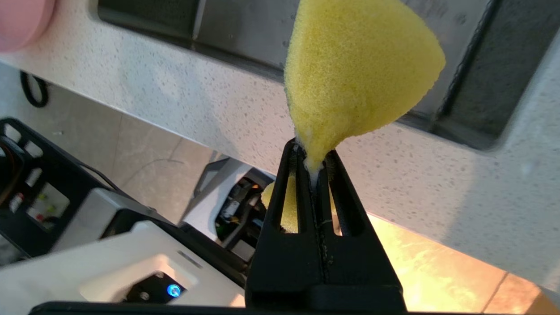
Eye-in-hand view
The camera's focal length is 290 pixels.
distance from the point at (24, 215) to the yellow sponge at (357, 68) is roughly 23.1 inches
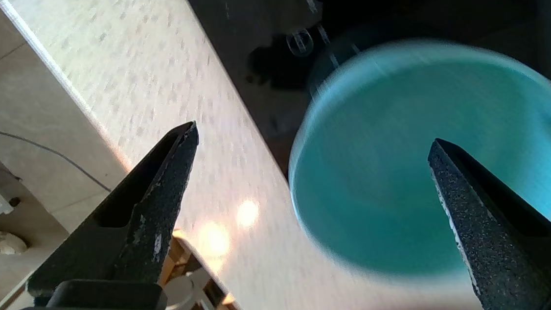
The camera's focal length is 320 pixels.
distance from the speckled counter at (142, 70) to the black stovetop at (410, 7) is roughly 6.0 inches
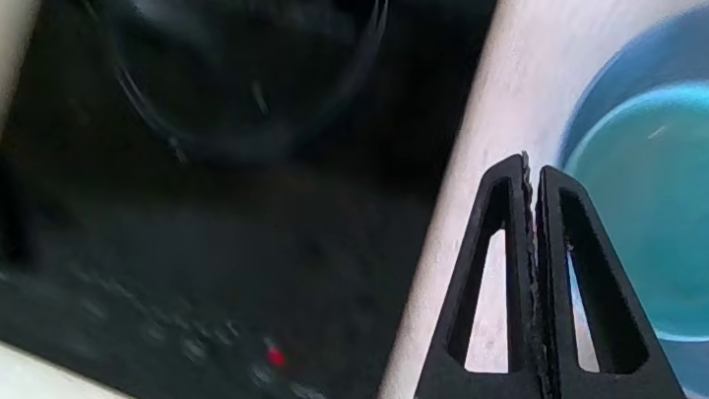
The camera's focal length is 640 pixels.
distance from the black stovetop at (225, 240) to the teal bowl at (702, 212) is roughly 10.6 inches
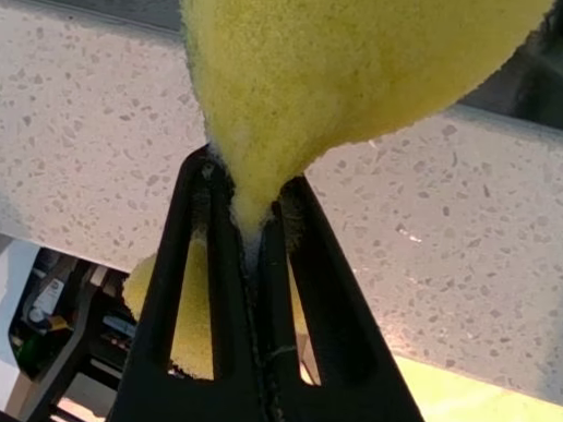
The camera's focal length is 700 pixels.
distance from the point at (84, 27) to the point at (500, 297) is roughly 7.7 inches
